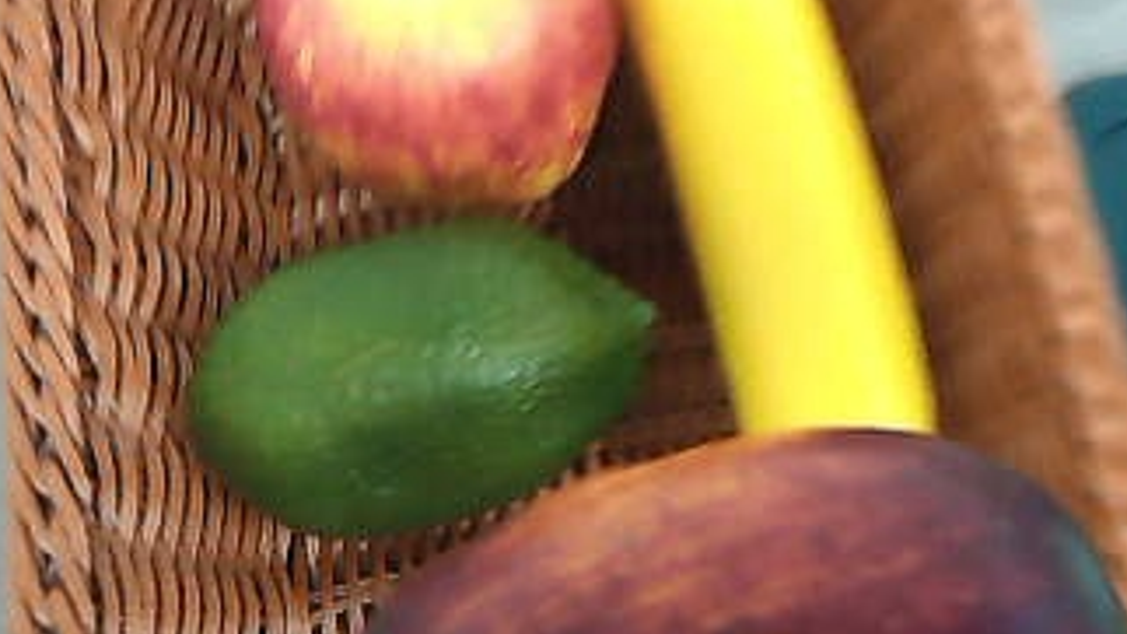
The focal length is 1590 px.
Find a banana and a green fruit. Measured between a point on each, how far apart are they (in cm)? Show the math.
Banana: pixel (778, 183), depth ~ 30.9 cm
Green fruit: pixel (411, 376), depth ~ 28.1 cm
Offset in the image plane ~ 7.5 cm
Depth offset = 30.9 - 28.1 = 2.8 cm
Distance = sqrt(offset in the image plane**2 + depth offset**2) = sqrt(7.5**2 + 2.8**2) = 8.0 cm
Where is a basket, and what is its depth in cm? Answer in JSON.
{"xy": [180, 621], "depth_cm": 28.7}
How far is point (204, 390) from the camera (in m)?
0.287
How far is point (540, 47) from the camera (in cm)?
29.6
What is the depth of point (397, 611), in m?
0.113
